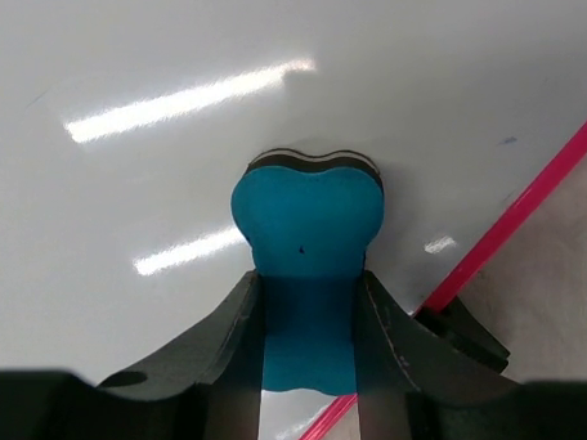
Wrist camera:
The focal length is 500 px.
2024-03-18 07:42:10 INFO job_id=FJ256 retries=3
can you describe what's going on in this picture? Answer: a dark gripper at the bottom of the view has its fingers around a blue object with a wavy, rounded outline. behind it is a shiny whitish surface with bright light reflections. a pinkish-red strip runs diagonally along the right side, with a black piece attached near the bottom.
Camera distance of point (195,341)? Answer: 0.093 meters
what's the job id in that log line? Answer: the job id is FJ256.
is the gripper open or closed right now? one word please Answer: closed
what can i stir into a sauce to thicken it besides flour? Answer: a cornstarch slurry
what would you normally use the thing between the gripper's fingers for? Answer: it looks like a whiteboard eraser, which is used for wiping marker off a board.
